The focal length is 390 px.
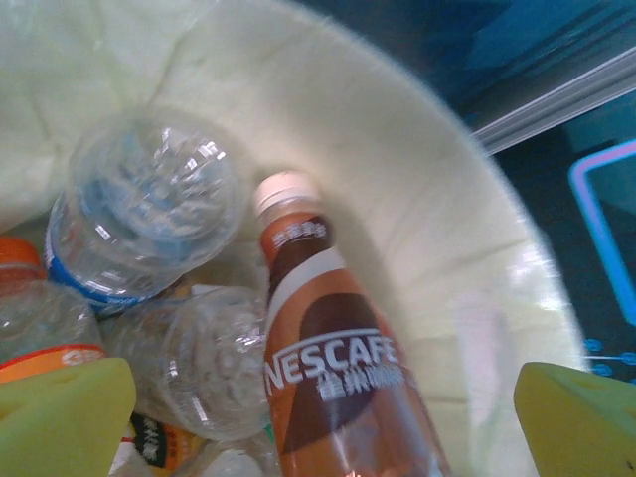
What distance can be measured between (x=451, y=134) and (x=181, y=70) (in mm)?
101

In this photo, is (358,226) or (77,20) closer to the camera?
(77,20)

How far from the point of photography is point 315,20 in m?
0.121

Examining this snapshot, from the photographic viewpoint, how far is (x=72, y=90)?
118 mm

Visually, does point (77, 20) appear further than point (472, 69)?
No

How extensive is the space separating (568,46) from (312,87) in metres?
0.278

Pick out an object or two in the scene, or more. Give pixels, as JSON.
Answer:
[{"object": "orange-capped bottle", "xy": [36, 308]}, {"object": "brown-labelled coffee bottle", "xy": [334, 369]}, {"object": "blue label", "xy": [90, 293]}]

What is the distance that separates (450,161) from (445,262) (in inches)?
2.20

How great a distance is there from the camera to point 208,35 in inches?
4.62

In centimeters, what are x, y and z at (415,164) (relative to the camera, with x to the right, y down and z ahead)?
(4.2, -3.2, 16.7)

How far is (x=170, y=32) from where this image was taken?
0.369 feet

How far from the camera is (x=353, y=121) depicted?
159 millimetres

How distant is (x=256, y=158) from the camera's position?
188 mm

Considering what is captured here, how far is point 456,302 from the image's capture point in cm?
19.3

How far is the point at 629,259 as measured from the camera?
47.3cm

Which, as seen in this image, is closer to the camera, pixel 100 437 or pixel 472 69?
pixel 100 437

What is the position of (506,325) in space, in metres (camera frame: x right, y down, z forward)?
(0.085, 0.040, 0.174)

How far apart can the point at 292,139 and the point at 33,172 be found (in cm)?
10.2
